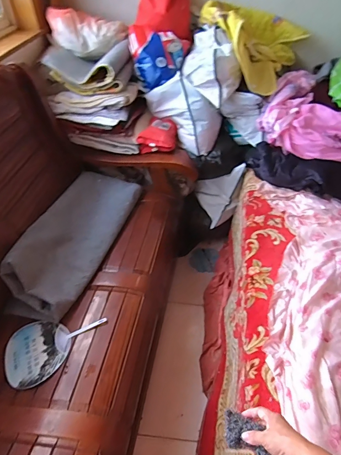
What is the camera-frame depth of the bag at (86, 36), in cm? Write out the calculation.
Edge pixels: (45, 14), (126, 37)
Physical span parallel to the image plane ≈ 36.0 cm
Span in the image = sqrt((126 - 45)^2 + (37 - 14)^2) = 84 px
Focal length ≈ 340 px
Distance = focal length * physical span / span in the image = 340 * 36.0 / 84 = 145.7 cm
